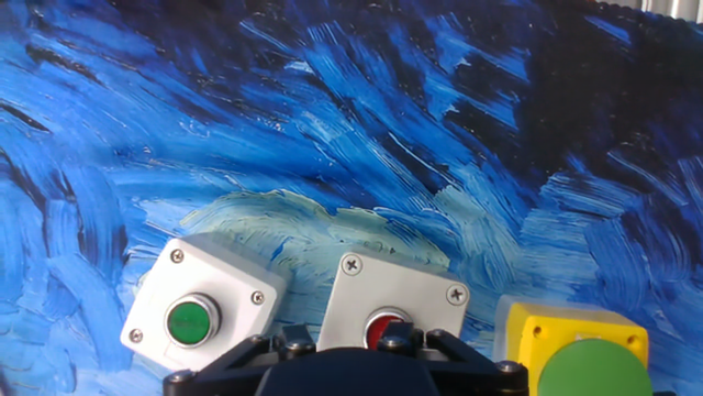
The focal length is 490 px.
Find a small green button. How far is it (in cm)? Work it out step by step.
Position in the image: (189, 318)
Opposite edges: (167, 323), (210, 323)
Apparent size = 210 - 167 = 43 px
Physical size: about 2.3 cm
Depth = focal length * physical size / apparent size = 490 * 2.3 / 43 = 26.2 cm
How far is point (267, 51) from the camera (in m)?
0.35
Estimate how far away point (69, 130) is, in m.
0.35
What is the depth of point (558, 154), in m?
0.34
